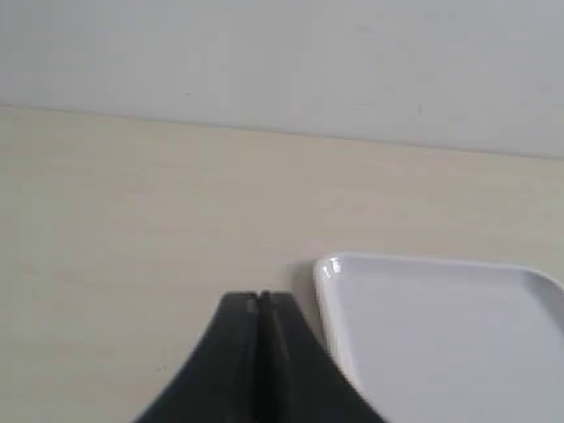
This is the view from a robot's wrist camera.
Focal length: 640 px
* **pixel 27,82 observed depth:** 63 cm
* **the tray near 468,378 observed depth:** 41 cm
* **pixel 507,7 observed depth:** 63 cm
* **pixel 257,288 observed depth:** 45 cm
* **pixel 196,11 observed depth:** 60 cm
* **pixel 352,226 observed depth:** 54 cm
